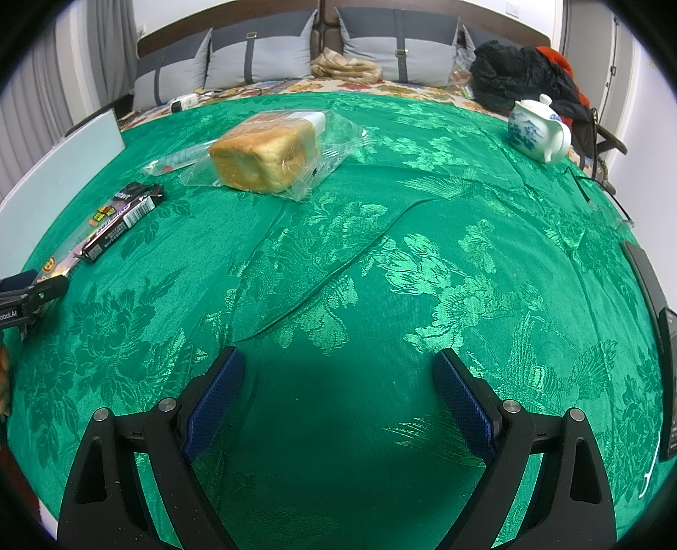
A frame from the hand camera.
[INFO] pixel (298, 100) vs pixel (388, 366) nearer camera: pixel (388, 366)
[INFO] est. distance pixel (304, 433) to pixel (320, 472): 19 mm
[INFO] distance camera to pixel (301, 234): 167 mm
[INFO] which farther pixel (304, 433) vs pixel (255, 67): pixel (255, 67)
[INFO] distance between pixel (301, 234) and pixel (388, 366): 99 mm
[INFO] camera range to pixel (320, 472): 86 mm
